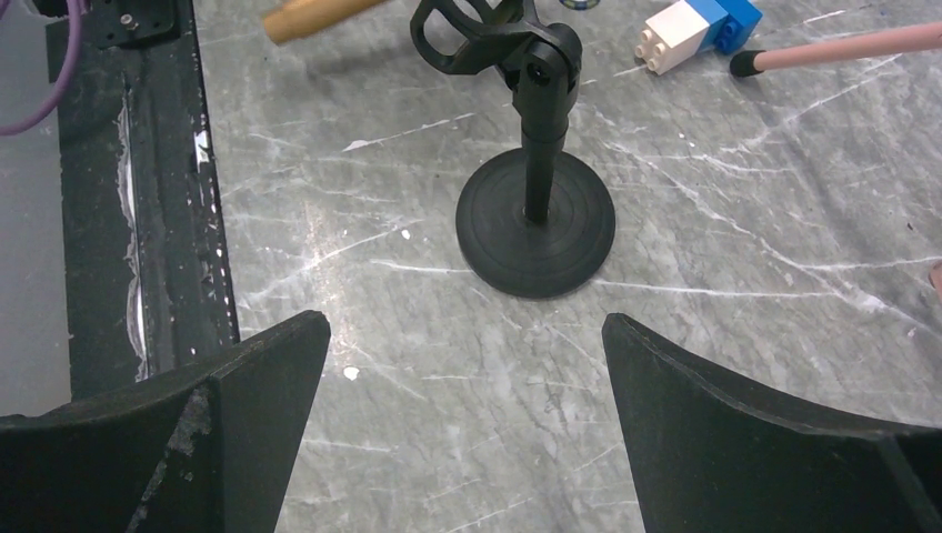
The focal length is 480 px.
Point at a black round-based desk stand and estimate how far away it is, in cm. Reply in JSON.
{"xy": [534, 260], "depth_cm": 33.8}
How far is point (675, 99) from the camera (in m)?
0.39
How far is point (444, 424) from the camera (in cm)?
32.0
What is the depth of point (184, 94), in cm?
40.5
